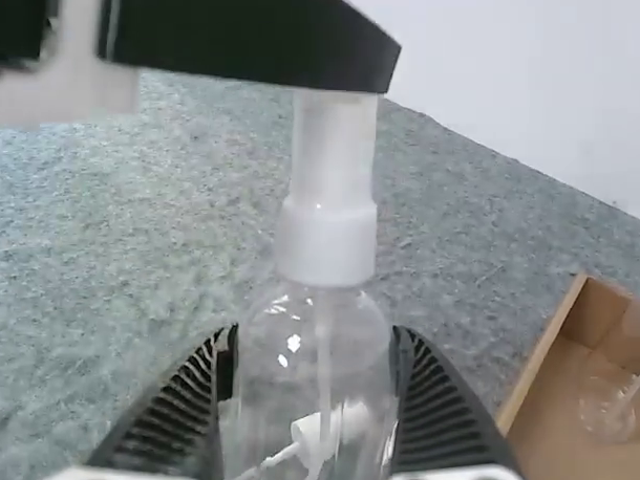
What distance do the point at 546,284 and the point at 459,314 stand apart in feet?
0.26

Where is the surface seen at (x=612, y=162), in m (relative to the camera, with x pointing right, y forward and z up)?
(0.255, 0.407, 0.067)

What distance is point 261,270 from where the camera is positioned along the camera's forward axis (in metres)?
0.33

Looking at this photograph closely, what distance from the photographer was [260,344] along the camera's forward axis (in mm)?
113

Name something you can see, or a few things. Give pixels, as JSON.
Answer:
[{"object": "clear bottle", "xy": [314, 410]}]

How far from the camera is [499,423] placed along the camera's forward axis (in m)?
0.20

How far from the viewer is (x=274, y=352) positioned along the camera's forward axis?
0.11 metres

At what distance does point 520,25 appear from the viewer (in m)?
0.41

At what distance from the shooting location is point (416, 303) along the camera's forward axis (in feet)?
1.04

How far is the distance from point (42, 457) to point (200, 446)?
19.7cm

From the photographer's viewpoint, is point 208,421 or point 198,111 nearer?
point 208,421

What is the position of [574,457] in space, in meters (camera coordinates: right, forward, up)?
(0.134, 0.246, -0.115)

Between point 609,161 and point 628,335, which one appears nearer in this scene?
point 628,335

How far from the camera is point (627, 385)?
10.91 inches

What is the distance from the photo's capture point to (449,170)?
0.44 metres

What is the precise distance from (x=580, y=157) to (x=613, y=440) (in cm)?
26.3

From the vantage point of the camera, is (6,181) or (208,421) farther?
(6,181)

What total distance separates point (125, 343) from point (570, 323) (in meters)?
0.27
